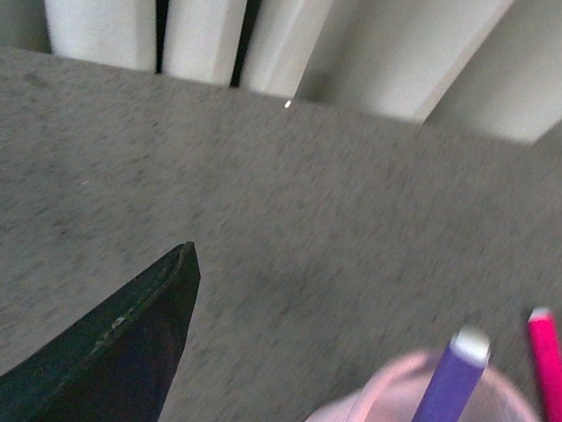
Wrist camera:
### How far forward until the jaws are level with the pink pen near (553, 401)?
4.2 inches ahead.

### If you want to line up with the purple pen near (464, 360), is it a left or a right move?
Hmm, right.

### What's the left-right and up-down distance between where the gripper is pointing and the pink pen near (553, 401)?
Translate 5.1 inches to the right and 8.5 inches down.

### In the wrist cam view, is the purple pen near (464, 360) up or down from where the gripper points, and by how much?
It's 2.9 inches down.

